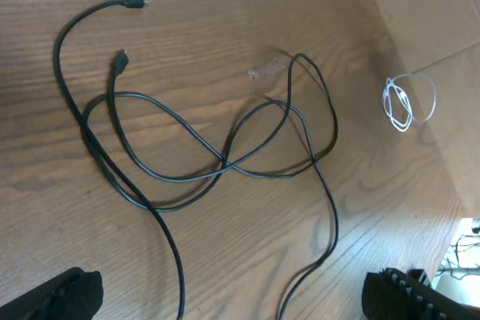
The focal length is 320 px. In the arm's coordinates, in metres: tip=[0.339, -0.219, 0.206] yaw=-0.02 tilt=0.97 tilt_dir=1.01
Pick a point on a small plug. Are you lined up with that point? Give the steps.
Small plug: pixel (121, 59)
Going straight down, the gripper lands at: (76, 282)
Offset right in the image ≈ 0.006 m
Offset up in the image ≈ 0.215 m
Image right, in the arm's axes = (cos(yaw), sin(yaw)) = (cos(-0.02), sin(-0.02)) = (1.000, -0.020)
Image up, in the arm's axes = (-sin(yaw), cos(yaw)) = (0.020, 1.000)
Move = offset right * image right + offset up * image up = 0.006 * (1.000, -0.020) + 0.215 * (0.020, 1.000) = (0.010, 0.215) m
Target = tip + move = (0.339, -0.219) + (0.010, 0.215) = (0.349, -0.004) m
Length of the move = sqrt(0.010^2 + 0.215^2) = 0.215 m
Lined up (within 0.02 m)? 0.215 >= 0.02, so no
